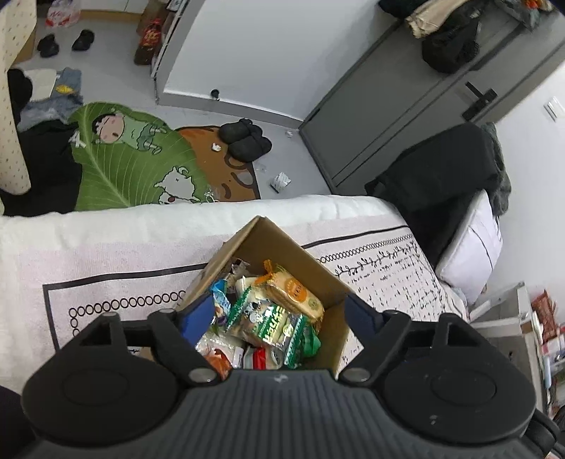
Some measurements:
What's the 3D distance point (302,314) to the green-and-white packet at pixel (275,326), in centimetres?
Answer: A straight line from point (302,314) to the green-and-white packet at pixel (275,326) would be 4.1 cm long.
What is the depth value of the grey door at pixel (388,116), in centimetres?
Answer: The distance between the lens and the grey door at pixel (388,116) is 110.8 cm.
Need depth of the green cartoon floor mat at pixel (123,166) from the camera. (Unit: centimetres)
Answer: Relative to the camera, the green cartoon floor mat at pixel (123,166) sits at a depth of 76.2 cm.
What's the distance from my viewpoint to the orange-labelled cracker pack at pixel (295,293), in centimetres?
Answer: From the viewpoint of this photo, the orange-labelled cracker pack at pixel (295,293) is 28.5 cm away.
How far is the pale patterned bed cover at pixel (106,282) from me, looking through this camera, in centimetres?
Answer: The distance from the camera to the pale patterned bed cover at pixel (106,282) comes out to 22.4 cm.
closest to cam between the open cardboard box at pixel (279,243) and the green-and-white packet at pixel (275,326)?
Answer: From the camera's viewpoint, the closer of the open cardboard box at pixel (279,243) and the green-and-white packet at pixel (275,326) is the green-and-white packet.
